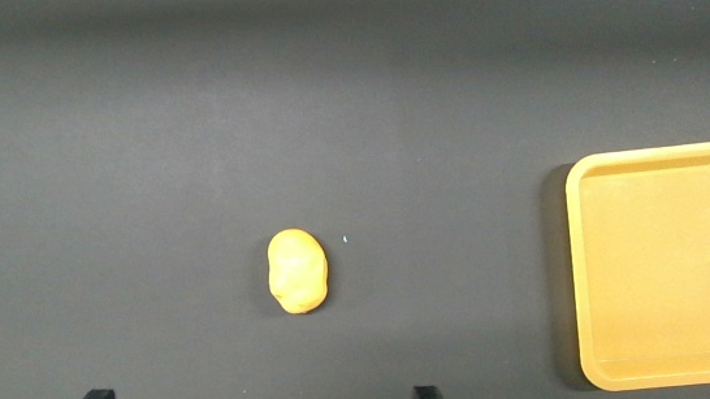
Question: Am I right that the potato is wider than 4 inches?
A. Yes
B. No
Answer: B. No

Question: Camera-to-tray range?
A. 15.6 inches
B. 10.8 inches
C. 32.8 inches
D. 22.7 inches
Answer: D. 22.7 inches

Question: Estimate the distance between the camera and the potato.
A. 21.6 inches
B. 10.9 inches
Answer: A. 21.6 inches

